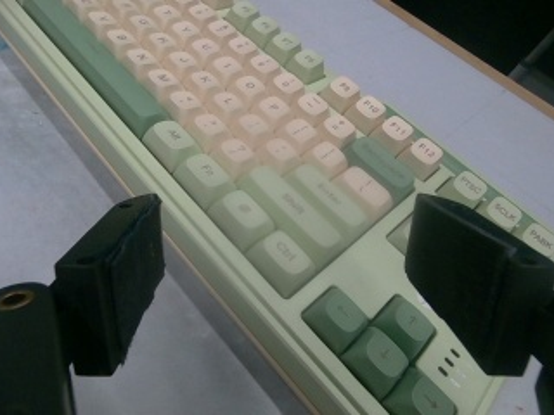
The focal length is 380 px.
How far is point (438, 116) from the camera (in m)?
0.301
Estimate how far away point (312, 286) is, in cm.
14.3
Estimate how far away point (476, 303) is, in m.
0.075
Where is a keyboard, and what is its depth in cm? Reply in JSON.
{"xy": [284, 163], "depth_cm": 16.9}
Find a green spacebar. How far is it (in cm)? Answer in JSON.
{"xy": [137, 108], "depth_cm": 16.9}
